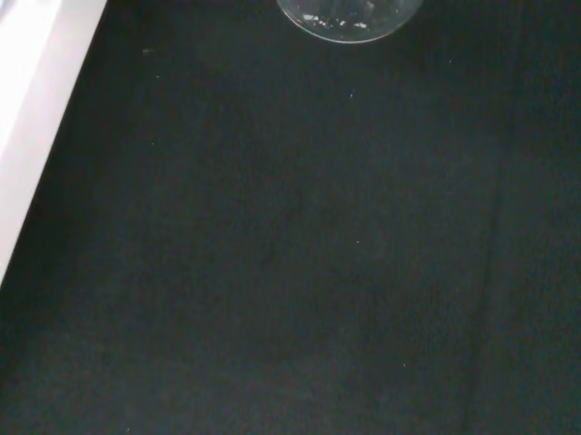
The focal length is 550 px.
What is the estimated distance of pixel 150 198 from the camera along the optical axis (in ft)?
0.842

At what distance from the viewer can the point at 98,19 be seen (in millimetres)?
258

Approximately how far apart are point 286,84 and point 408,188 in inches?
3.21

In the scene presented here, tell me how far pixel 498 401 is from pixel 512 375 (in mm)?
14

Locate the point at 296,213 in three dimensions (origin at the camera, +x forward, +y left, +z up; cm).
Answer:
(26.9, -0.2, 0.2)

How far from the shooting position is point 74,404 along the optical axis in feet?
0.761

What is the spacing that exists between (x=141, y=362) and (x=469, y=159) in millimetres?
192

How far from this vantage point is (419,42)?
30.5 centimetres

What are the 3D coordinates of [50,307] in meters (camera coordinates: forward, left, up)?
(0.238, 0.103, -0.038)

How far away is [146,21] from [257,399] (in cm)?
18.9

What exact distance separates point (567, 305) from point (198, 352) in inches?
7.36

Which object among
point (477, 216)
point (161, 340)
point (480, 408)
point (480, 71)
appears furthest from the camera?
point (480, 71)

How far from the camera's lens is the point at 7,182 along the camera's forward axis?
0.208 metres

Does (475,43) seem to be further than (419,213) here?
Yes

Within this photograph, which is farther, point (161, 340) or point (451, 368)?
point (451, 368)

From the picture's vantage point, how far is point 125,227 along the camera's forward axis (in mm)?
252

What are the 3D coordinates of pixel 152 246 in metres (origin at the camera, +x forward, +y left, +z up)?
(0.252, 0.064, -0.013)

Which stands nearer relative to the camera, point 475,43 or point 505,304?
point 505,304

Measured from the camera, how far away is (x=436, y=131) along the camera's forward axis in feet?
0.964

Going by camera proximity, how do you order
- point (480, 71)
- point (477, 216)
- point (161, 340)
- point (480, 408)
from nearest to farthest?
point (161, 340) → point (480, 408) → point (477, 216) → point (480, 71)

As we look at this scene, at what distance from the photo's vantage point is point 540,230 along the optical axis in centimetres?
29.3

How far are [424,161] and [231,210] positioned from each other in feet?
0.341

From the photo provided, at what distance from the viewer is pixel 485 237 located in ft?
0.937
